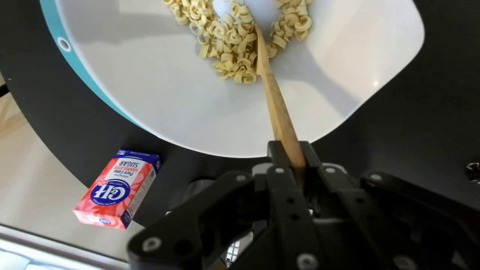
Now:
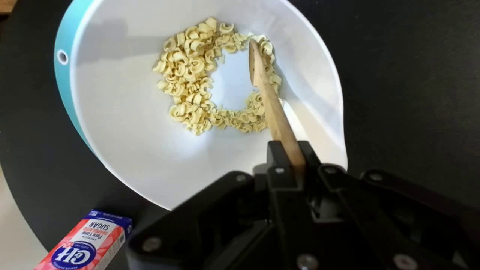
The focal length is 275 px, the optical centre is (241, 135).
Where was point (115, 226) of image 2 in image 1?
[144, 163]
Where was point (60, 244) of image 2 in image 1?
[96, 183]
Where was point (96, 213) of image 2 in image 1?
[123, 152]
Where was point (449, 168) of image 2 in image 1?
out of view
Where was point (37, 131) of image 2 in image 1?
[46, 74]
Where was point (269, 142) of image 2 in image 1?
moved
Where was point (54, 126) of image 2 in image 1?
[62, 67]
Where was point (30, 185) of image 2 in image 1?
[55, 130]
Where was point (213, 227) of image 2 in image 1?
on the gripper
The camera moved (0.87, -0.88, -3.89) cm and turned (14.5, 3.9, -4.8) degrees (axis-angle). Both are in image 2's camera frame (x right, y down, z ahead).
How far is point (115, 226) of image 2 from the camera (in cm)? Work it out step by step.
Match in image 1: (144, 163)
Lens distortion: small
Corrected for the turn = (144, 163) rotated by (-14.5, -3.9, 4.8) degrees = (111, 229)
Disparity in x = 111 - 115 = -4 px, too small to triangulate
Estimated depth: about 58.3 cm
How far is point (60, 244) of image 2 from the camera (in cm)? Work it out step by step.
Match in image 1: (96, 183)
Lens distortion: small
Corrected for the turn = (96, 183) rotated by (-14.5, -3.9, 4.8) degrees = (51, 248)
Disparity in x = 51 - 60 = -9 px, too small to triangulate
Estimated depth: about 52.9 cm
